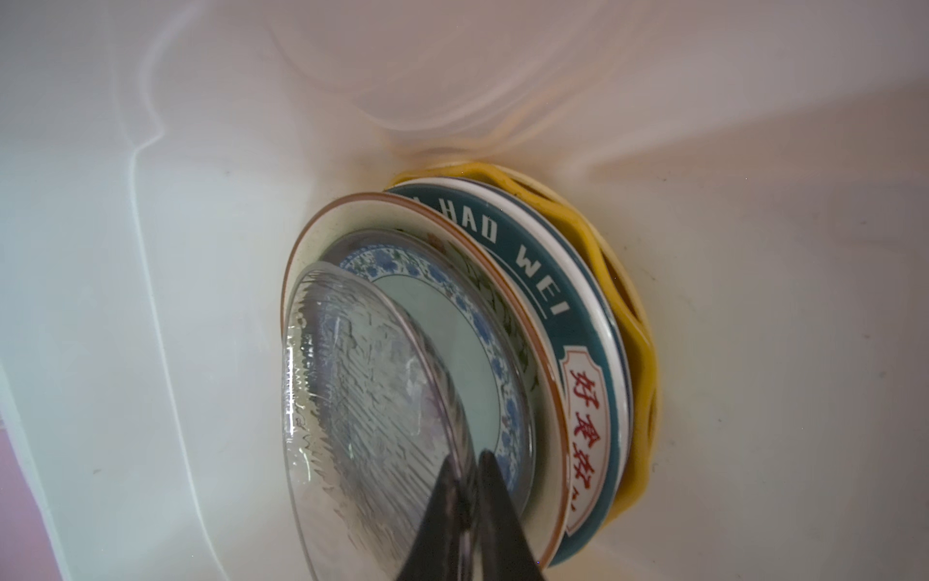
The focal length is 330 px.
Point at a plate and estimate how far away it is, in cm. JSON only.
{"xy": [385, 257], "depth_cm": 14.9}
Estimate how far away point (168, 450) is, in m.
0.17
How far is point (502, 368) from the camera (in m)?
0.13
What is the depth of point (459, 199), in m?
0.13
